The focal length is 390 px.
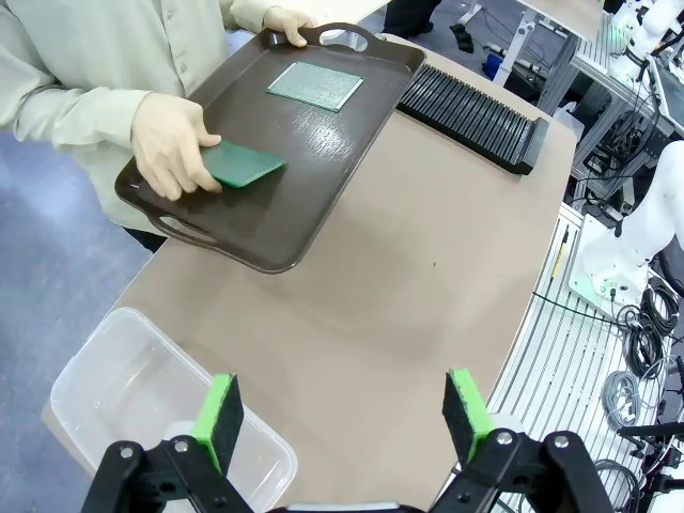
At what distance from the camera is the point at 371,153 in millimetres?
737

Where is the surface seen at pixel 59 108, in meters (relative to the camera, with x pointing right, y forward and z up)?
(-0.370, 0.378, 0.199)

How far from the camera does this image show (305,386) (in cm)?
54.7

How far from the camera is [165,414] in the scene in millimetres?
506

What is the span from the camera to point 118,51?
1.310 ft

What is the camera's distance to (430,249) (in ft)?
2.17

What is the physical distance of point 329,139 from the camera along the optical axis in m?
0.45

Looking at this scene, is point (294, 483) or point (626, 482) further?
point (626, 482)

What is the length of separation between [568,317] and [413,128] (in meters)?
0.55

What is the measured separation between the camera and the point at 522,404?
691 mm

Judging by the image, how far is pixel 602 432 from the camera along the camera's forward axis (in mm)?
669

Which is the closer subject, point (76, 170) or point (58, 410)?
point (58, 410)

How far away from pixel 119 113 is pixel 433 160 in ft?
1.90

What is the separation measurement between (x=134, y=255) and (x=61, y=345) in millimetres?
532

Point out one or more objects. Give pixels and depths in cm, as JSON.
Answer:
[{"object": "tray", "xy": [321, 150], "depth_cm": 44.0}, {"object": "tub", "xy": [138, 385], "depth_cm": 51.8}]

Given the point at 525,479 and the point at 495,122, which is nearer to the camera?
the point at 525,479

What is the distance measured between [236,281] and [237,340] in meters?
0.10

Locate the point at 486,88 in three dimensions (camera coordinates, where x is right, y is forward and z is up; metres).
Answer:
(0.365, 0.866, 0.438)
